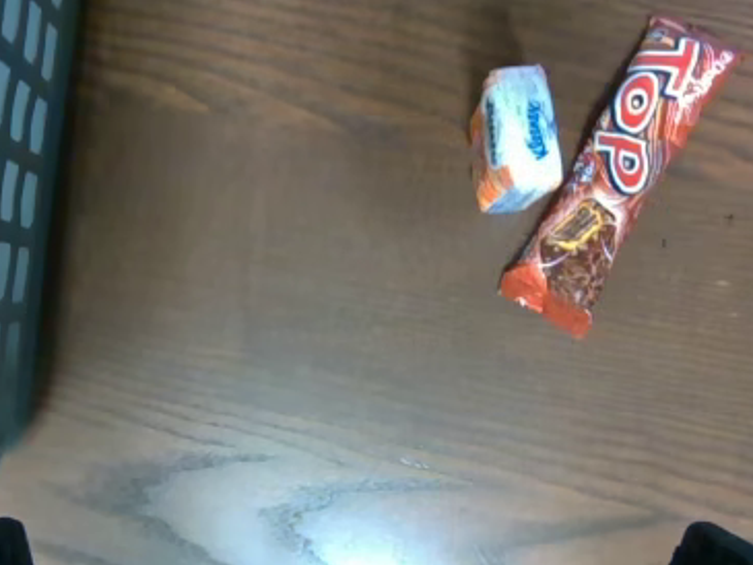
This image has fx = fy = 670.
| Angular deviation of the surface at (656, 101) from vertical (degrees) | 84 |
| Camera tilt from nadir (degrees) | 4 |
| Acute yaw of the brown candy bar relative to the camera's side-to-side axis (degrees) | 60 |
